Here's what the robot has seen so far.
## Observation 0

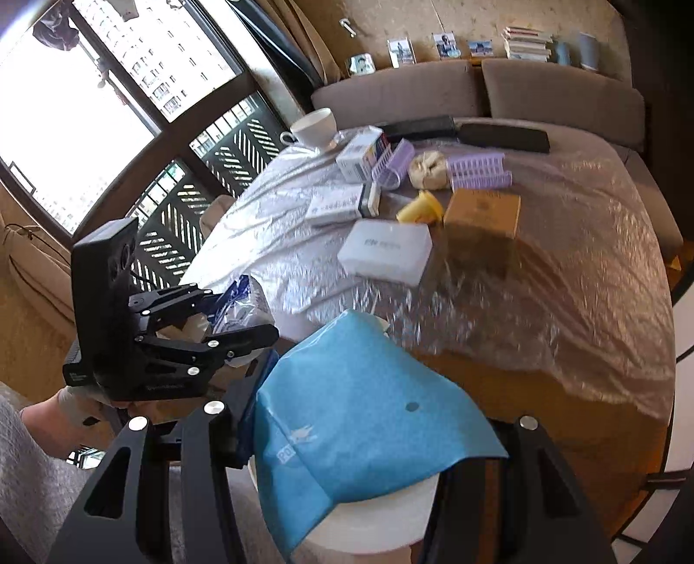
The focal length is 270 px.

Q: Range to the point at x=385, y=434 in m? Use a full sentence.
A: The point at x=385, y=434 sits 0.065 meters from the camera.
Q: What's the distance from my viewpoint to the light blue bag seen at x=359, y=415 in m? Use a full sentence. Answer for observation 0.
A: From the lens, the light blue bag seen at x=359, y=415 is about 0.071 meters away.
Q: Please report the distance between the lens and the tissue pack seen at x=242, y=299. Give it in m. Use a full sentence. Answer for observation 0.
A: The range from the camera to the tissue pack seen at x=242, y=299 is 0.183 meters.
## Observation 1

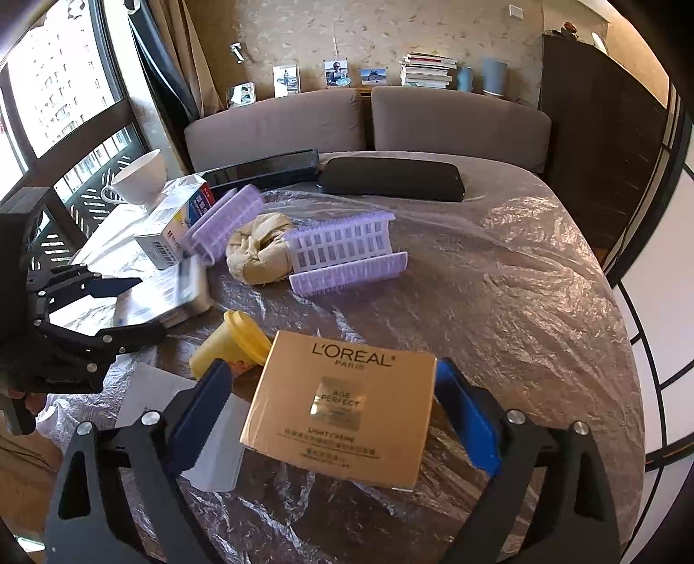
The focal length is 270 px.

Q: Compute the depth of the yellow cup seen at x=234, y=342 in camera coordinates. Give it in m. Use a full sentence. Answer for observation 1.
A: Along the camera's viewing axis, the yellow cup seen at x=234, y=342 is 0.130 meters out.
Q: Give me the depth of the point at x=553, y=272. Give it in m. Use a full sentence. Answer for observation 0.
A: The distance from the camera to the point at x=553, y=272 is 0.181 meters.
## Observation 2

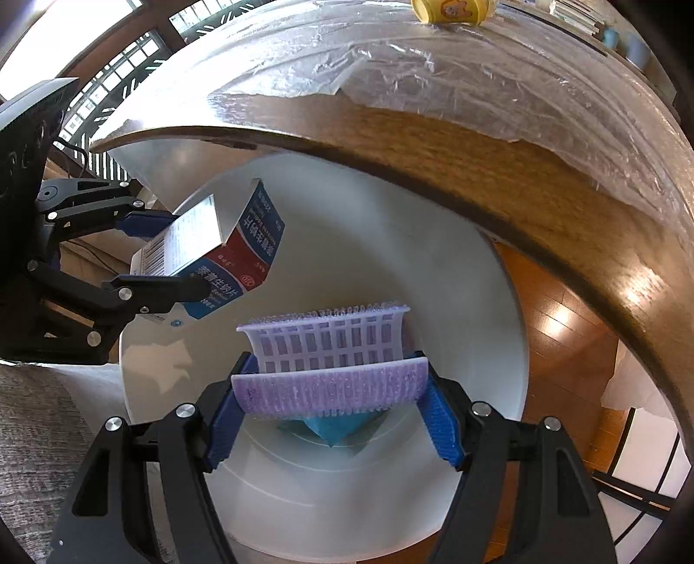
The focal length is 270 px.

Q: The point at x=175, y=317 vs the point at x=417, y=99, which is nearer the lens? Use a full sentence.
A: The nearer to the camera, of the point at x=175, y=317 and the point at x=417, y=99, is the point at x=417, y=99.
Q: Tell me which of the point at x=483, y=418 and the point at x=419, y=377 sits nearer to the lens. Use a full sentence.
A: Measured from the camera, the closer of the point at x=483, y=418 and the point at x=419, y=377 is the point at x=483, y=418.
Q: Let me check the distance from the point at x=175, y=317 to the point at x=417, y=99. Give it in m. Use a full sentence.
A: The segment joining the point at x=175, y=317 and the point at x=417, y=99 has a length of 0.153 meters.
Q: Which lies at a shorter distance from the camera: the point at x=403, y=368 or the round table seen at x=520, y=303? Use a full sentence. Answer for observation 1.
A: Checking the point at x=403, y=368 against the round table seen at x=520, y=303, the one with less depth is the point at x=403, y=368.
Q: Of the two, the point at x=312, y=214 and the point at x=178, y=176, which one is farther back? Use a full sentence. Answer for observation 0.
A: In terms of distance to the camera, between the point at x=312, y=214 and the point at x=178, y=176 the larger belongs to the point at x=178, y=176.
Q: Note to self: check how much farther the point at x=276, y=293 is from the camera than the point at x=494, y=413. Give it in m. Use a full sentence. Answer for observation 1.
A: The point at x=276, y=293 sits deeper in the scene than the point at x=494, y=413, by 0.113 meters.
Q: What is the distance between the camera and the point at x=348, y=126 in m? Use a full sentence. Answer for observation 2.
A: The range from the camera to the point at x=348, y=126 is 0.076 meters.
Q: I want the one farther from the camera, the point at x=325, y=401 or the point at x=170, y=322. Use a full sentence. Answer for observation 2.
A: Of the point at x=325, y=401 and the point at x=170, y=322, the more remote from the camera is the point at x=170, y=322.
